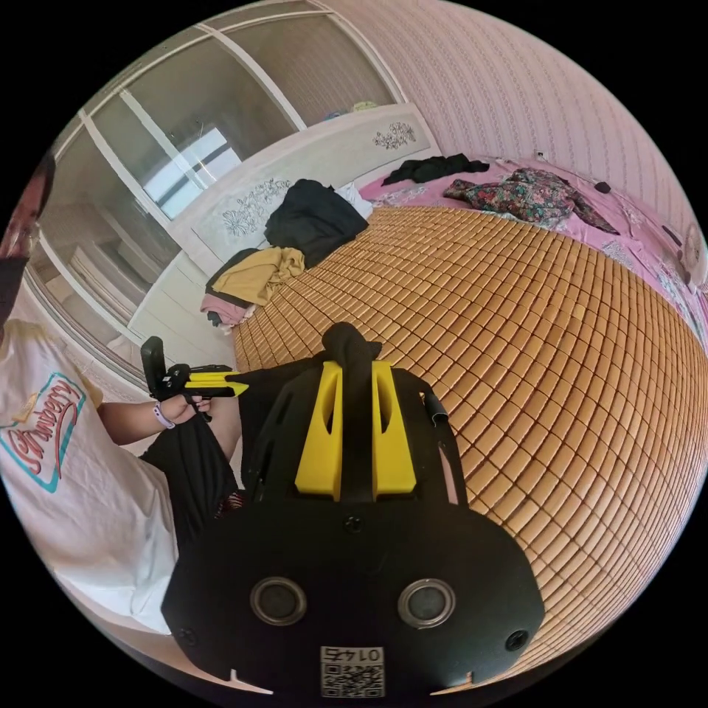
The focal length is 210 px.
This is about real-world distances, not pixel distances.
The spot at pixel <404, 475> and the spot at pixel <457, 516> are 2.2 cm apart.
The spot at pixel <399, 523> lies at a distance from the spot at pixel <377, 540> of about 0.7 cm.
Straight-line distance, the spot at pixel <304, 513> to the spot at pixel <391, 517>: 2.3 cm.
The spot at pixel <404, 475> appears at a camera distance of 6.0 cm.
